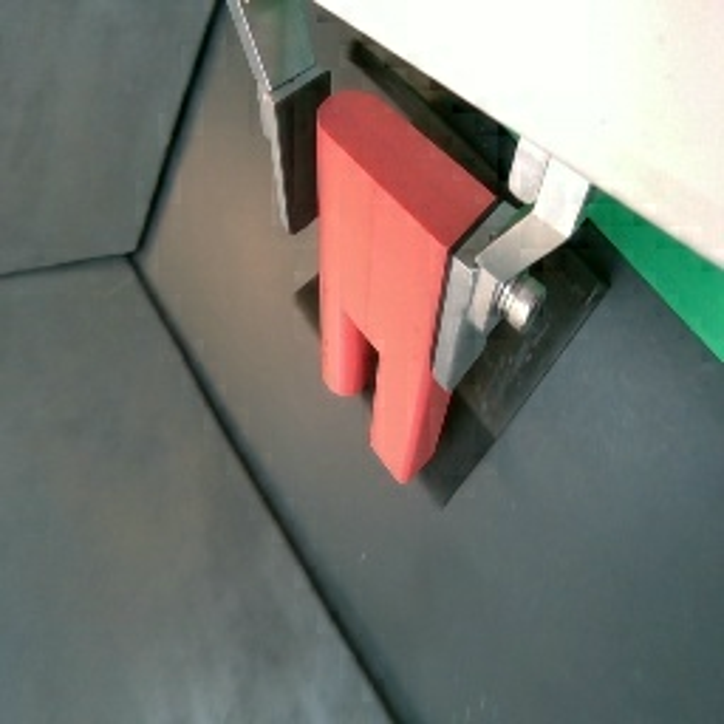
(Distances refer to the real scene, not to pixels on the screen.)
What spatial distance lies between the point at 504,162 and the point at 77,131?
320 mm

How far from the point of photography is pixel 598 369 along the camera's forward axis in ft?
0.678

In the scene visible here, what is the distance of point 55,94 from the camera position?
0.325m

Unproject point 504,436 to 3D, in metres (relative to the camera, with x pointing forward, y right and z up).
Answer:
(0.233, 0.080, -0.030)

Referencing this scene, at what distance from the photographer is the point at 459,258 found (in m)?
0.110

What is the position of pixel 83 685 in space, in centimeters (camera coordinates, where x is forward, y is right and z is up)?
(28.0, -17.3, -15.6)

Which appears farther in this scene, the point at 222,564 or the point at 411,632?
the point at 222,564

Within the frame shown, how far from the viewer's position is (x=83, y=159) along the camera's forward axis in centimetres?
34.6

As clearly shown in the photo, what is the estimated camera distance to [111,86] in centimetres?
32.4

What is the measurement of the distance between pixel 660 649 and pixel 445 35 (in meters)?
0.230

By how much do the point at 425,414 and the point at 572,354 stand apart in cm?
9.3

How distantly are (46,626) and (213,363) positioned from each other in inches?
6.76

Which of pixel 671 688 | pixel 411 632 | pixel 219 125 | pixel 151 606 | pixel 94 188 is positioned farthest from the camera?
pixel 94 188

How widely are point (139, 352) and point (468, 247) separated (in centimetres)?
32.3

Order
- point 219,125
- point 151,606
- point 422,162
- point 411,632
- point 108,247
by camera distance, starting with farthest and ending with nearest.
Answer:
point 108,247
point 219,125
point 151,606
point 411,632
point 422,162

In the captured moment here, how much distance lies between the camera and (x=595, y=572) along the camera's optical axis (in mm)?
215

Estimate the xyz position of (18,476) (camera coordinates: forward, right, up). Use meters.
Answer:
(0.325, -0.249, -0.064)

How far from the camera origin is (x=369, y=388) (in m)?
0.234

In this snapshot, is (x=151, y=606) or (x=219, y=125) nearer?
(x=151, y=606)

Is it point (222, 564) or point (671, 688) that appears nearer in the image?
point (671, 688)

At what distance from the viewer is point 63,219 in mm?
366

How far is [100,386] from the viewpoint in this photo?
35.0cm

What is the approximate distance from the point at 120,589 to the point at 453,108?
310 millimetres
